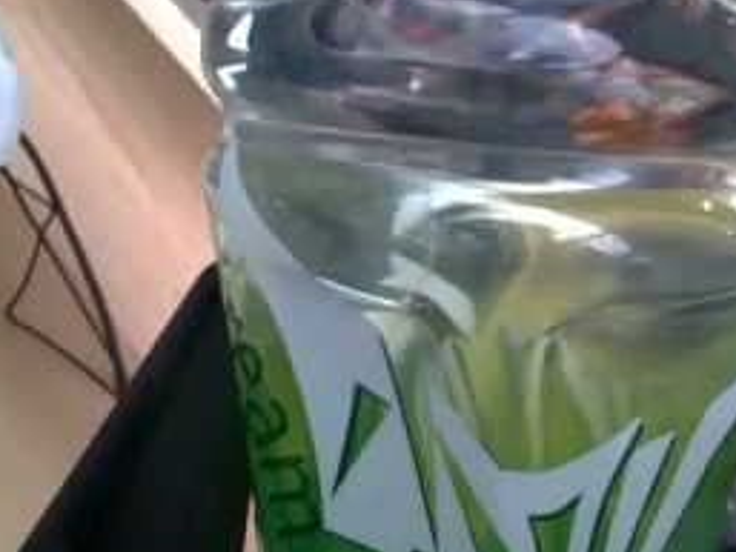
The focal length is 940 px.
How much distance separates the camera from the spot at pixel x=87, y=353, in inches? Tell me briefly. Estimated at 22.6 inches.
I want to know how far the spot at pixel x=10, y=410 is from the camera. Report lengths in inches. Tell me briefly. Estimated at 18.6 inches.
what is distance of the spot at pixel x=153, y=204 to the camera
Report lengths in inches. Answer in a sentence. I'd say 25.1 inches.
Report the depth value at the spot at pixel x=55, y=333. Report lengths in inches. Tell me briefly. Depth: 22.2 inches.
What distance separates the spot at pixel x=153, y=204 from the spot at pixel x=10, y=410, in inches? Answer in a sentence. They're about 8.0 inches apart.
